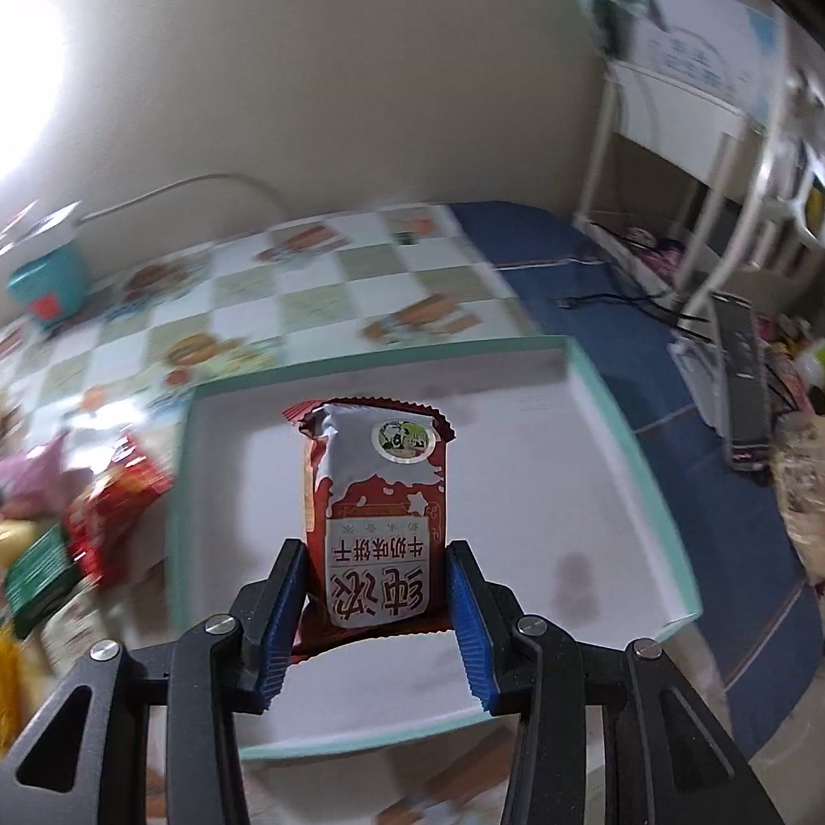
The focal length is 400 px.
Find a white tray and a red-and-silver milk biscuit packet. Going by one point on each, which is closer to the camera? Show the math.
White tray: at (590, 494), depth ≈ 24.3 cm
Red-and-silver milk biscuit packet: at (379, 499), depth ≈ 10.8 cm
Compare the depths: 10.8 < 24.3
Closer: red-and-silver milk biscuit packet
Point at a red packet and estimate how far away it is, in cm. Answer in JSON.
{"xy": [117, 499], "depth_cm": 19.7}
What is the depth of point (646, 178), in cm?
44.5
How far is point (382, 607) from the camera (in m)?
0.10
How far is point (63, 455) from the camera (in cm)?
26.4
